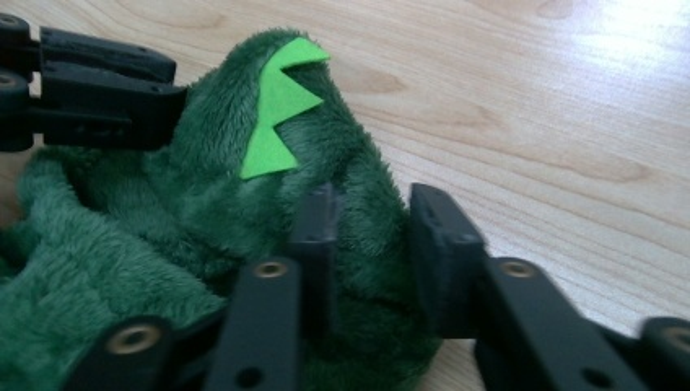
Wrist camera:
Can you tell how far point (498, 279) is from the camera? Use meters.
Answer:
0.064
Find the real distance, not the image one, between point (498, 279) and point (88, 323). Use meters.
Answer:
0.093
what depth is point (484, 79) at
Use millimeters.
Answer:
131
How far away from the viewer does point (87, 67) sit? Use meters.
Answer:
0.104
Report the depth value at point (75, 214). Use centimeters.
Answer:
9.6
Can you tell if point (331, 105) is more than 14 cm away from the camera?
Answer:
No
